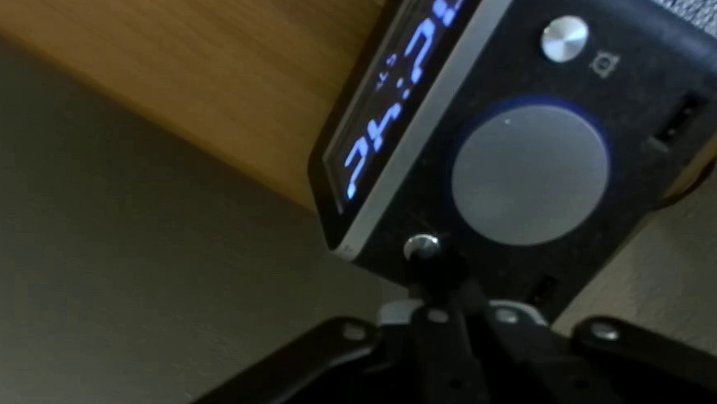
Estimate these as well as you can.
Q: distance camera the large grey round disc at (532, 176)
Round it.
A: Roughly 6 inches.
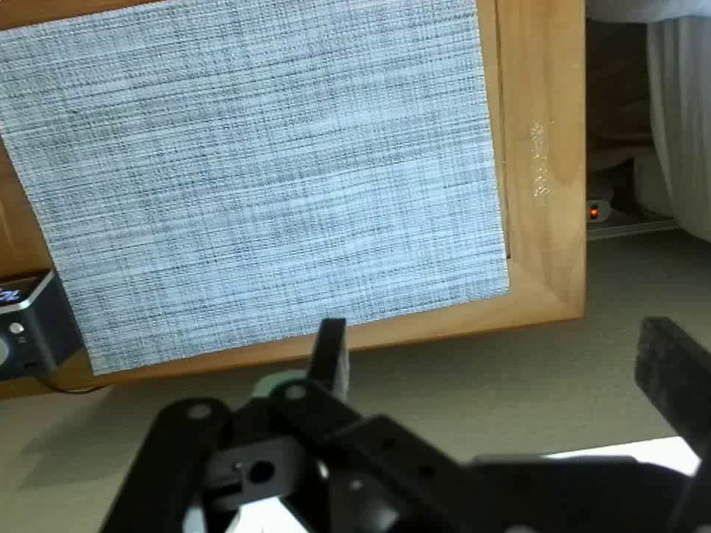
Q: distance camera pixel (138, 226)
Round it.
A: Roughly 21 inches.
